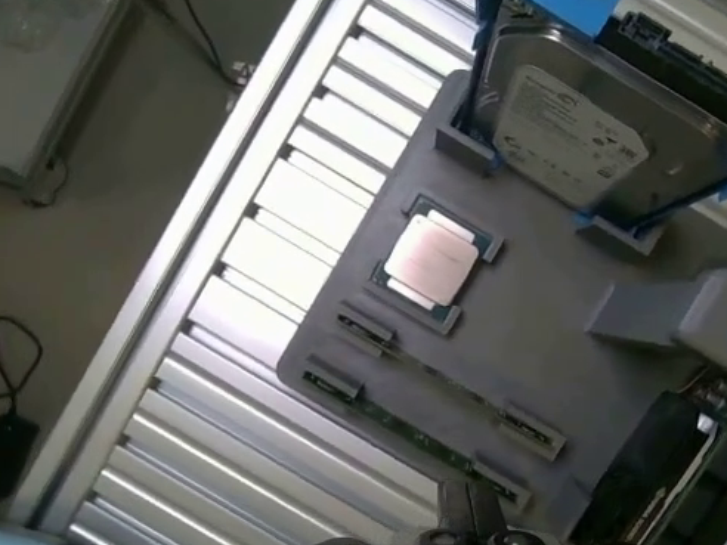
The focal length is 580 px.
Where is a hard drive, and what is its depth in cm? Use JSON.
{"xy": [619, 123], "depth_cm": 20.9}
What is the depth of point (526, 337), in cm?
33.3
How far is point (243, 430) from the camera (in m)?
0.352
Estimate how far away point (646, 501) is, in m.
0.265
